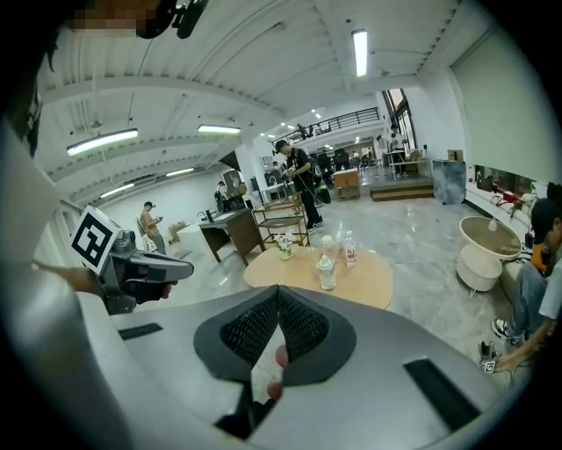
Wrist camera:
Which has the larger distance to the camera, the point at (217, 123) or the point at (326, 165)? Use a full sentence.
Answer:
From the camera's viewpoint, the farther of the point at (217, 123) and the point at (326, 165) is the point at (326, 165).
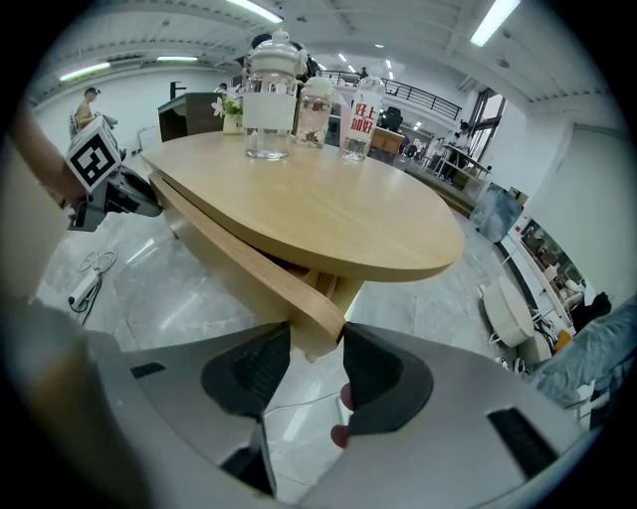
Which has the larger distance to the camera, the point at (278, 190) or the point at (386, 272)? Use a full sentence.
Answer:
From the camera's viewpoint, the farther of the point at (278, 190) and the point at (386, 272) is the point at (278, 190).
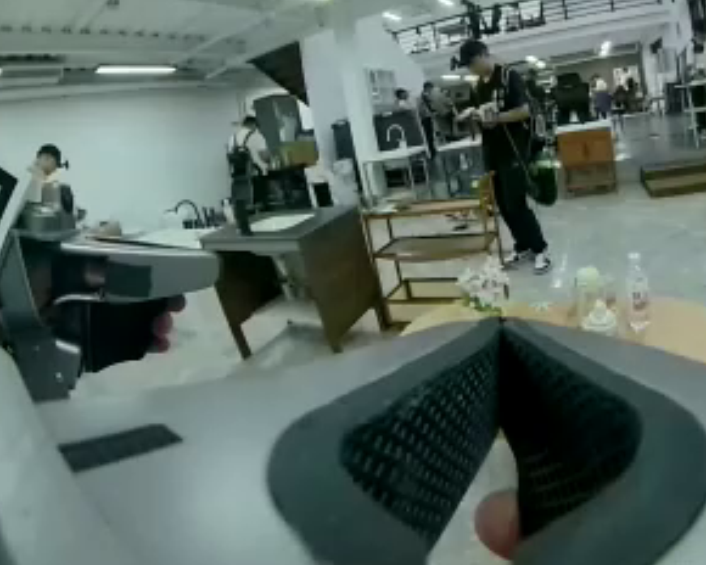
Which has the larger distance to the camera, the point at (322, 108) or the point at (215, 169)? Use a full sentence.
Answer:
From the camera's viewpoint, the farther of the point at (322, 108) and the point at (215, 169) is the point at (215, 169).
